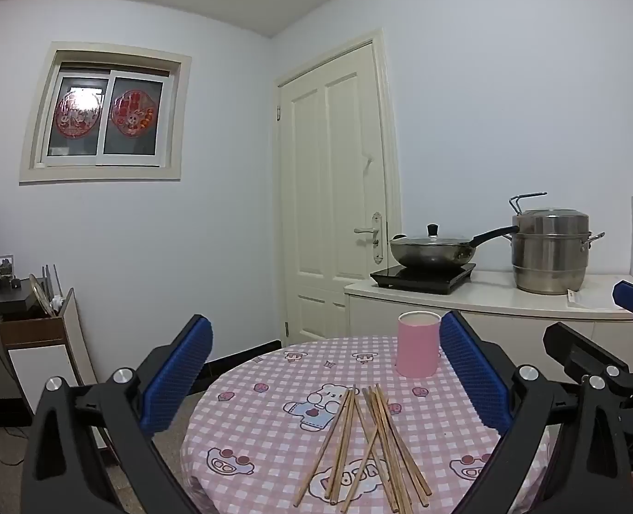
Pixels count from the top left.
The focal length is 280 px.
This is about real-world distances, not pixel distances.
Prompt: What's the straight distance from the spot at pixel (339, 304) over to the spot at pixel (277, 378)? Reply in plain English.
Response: It comes to 115 cm.

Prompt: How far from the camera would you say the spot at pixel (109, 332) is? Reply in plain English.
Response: The camera is 124 cm from the spot at pixel (109, 332).

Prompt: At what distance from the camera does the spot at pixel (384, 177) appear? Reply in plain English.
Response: It's 131 cm away.

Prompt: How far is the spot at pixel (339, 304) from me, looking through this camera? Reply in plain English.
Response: Estimated at 163 cm.

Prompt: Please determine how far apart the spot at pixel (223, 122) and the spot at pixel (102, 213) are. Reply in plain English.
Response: It comes to 97 cm.

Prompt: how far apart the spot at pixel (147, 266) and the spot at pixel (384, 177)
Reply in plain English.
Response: It comes to 136 cm.

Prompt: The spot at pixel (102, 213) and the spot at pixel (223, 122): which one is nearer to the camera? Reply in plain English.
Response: the spot at pixel (102, 213)

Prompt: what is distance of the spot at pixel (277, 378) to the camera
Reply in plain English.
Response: That's 50 cm.

